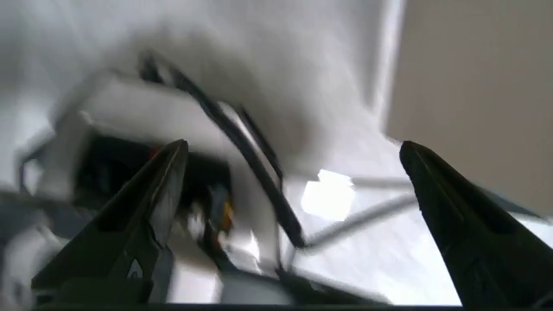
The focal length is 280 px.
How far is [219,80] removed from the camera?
71.6cm

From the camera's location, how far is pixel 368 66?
686 mm

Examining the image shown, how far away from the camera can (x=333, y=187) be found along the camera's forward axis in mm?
779

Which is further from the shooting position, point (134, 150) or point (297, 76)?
point (297, 76)

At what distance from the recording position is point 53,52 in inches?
28.56

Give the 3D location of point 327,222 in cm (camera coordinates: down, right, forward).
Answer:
(19.4, 15.2, 81.4)

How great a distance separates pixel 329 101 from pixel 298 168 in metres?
0.193

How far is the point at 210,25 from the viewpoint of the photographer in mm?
688

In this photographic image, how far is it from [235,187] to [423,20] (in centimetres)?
41.8

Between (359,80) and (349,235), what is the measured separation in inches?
17.13

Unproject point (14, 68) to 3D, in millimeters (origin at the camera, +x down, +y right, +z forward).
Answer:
(-211, -639, 695)

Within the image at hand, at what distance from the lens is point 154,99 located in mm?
474

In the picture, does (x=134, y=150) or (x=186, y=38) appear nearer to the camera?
(x=134, y=150)

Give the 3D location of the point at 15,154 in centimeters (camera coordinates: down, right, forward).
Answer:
(-0.1, -69.9, 76.3)

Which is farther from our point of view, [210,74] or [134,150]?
[210,74]

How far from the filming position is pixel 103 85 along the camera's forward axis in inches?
18.62

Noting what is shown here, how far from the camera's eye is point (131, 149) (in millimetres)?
481

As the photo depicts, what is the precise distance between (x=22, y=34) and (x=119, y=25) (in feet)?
0.760

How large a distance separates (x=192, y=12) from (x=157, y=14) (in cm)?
8.7

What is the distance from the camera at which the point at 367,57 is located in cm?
68.2

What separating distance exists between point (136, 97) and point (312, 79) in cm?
40.5
